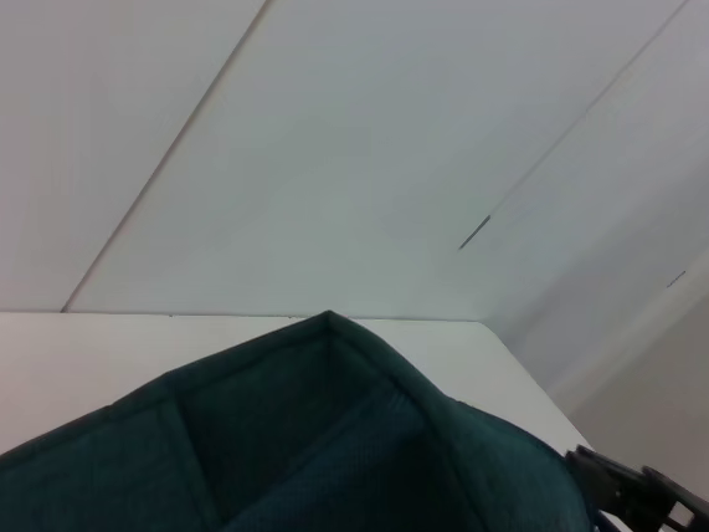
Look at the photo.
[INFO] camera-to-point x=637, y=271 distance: 1.178 meters
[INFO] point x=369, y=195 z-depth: 0.574 meters
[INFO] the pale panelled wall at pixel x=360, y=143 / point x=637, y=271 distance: 0.793 meters
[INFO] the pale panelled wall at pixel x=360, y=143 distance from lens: 0.517 meters
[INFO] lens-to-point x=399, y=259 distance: 0.686 meters
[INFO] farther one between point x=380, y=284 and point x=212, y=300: point x=380, y=284
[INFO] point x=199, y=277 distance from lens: 0.532 meters
